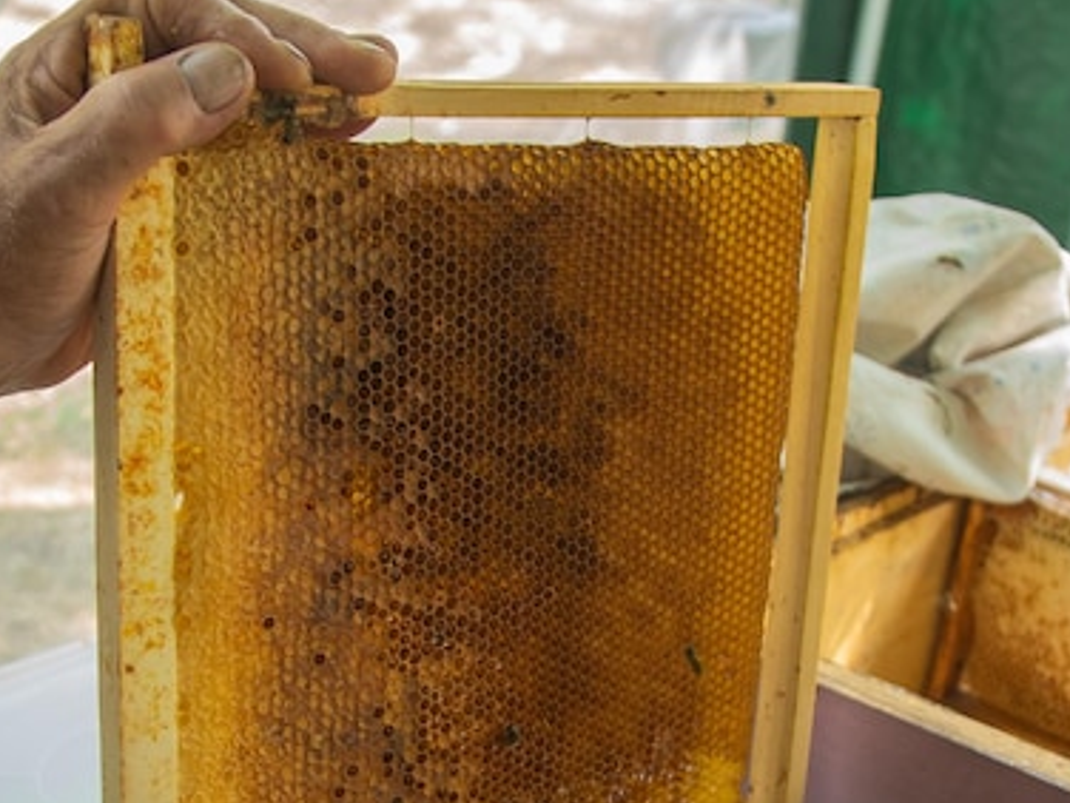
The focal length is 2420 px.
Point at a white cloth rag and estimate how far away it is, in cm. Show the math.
Pixel: (963, 345)
Opposite edges: (940, 488), (986, 206)
Size in pixels = √((986 − 940)² + (488 − 206)²) = 286 px
True size ≈ 16.4 cm
Distance = focal length × true size / size in pixels = 2420 × 16.4 / 286 = 138.8 cm
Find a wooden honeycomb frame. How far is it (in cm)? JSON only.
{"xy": [166, 699], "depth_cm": 94.8}
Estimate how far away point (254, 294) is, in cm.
93.4
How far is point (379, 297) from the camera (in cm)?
95.6
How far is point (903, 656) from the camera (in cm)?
145.7
